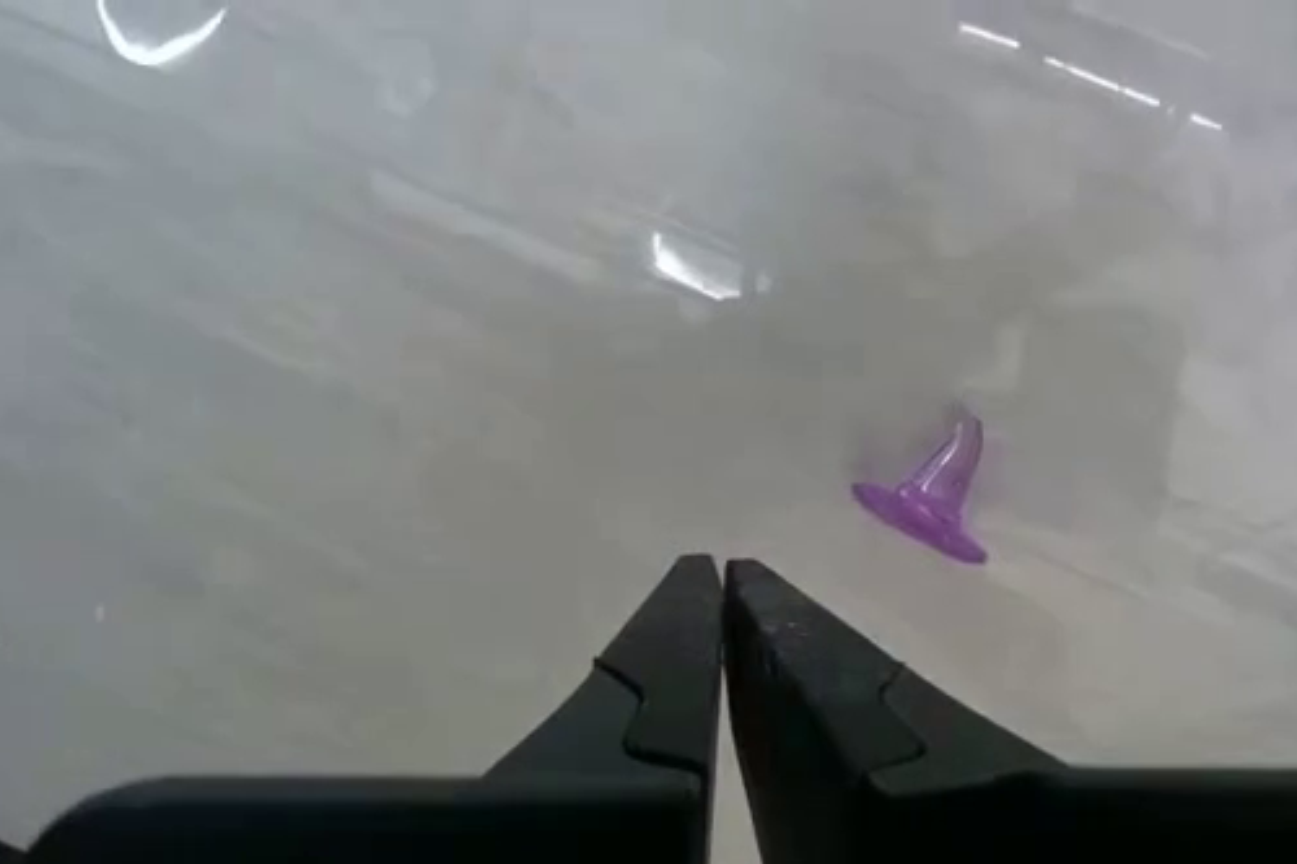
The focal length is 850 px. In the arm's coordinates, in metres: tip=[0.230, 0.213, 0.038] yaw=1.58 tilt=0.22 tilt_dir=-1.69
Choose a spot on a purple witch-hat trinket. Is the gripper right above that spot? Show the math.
Purple witch-hat trinket: at (935, 494)
Where the gripper would land: (762, 505)
Error right in the picture ~ 0.027 m
Error up in the picture ~ 0.005 m
Picture right, in the arm's axes = (cos(yaw), sin(yaw)) = (cos(1.58), sin(1.58)) = (-0.009, 1.000)
Picture up, in the arm's axes = (-sin(yaw), cos(yaw)) = (-1.000, -0.009)
Move = error right * picture right + error up * picture up = 0.027 * (-0.009, 1.000) + 0.005 * (-1.000, -0.009) = (-0.005, 0.027) m
Goal = tip + move = (0.230, 0.213) + (-0.005, 0.027) = (0.225, 0.240) m
Length of the move = sqrt((-0.005)**2 + 0.027**2) = 0.027 m
Lined up (within 0.02 m)? 0.027 >= 0.02, so no
